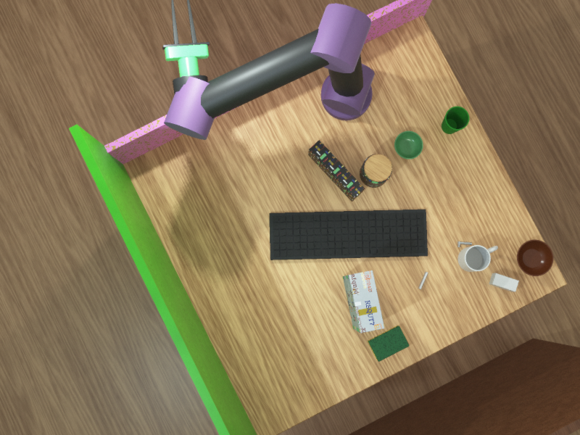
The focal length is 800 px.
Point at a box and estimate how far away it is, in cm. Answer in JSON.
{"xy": [336, 170], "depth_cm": 213.3}
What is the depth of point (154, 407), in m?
2.836
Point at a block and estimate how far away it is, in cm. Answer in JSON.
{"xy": [504, 282], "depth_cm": 215.9}
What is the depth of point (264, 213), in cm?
221.5
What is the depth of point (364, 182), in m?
2.196
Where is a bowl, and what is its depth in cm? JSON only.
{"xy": [408, 145], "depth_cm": 222.8}
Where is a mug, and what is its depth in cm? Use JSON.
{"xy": [475, 258], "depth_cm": 220.0}
